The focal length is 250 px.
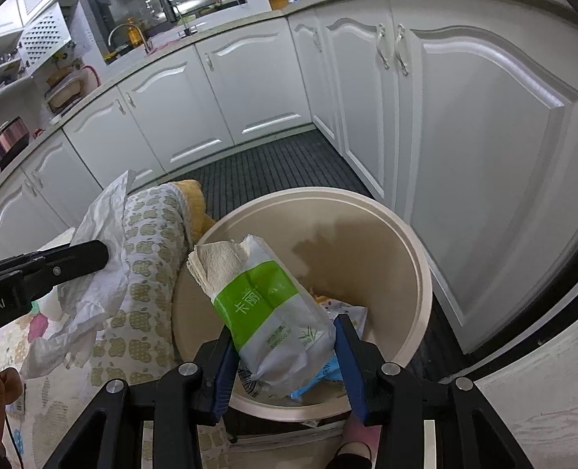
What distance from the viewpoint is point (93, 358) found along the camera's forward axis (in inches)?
5.68

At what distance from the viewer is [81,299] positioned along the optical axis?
0.358 feet

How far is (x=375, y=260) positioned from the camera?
31.7cm

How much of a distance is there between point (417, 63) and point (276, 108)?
3.492 ft

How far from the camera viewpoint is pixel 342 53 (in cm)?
60.9

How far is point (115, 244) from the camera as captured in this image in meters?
0.13

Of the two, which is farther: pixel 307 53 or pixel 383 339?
pixel 307 53

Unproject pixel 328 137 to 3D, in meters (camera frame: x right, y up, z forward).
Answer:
(0.189, 0.471, 1.154)

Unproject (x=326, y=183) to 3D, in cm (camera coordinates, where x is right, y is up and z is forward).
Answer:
(15.5, 21.4, 103.8)

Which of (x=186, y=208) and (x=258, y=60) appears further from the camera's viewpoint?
(x=258, y=60)

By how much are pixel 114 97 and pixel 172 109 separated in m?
0.36

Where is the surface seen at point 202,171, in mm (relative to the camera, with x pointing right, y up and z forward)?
(-494, 373, 1374)

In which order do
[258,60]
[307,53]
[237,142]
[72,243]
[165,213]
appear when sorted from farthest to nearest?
1. [237,142]
2. [258,60]
3. [307,53]
4. [165,213]
5. [72,243]

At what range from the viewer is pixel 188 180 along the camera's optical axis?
0.34 metres

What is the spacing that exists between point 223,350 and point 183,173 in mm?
1522

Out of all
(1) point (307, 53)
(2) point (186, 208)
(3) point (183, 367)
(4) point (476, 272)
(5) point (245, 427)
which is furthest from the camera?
(1) point (307, 53)

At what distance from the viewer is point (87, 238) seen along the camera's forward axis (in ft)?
0.40

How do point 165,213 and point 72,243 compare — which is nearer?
point 72,243

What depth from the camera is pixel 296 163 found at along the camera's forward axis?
1.19m

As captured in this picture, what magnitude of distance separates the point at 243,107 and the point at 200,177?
45.5 cm

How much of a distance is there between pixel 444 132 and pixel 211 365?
47.2cm

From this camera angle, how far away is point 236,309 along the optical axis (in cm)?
10.1

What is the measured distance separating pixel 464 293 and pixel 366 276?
27.2cm
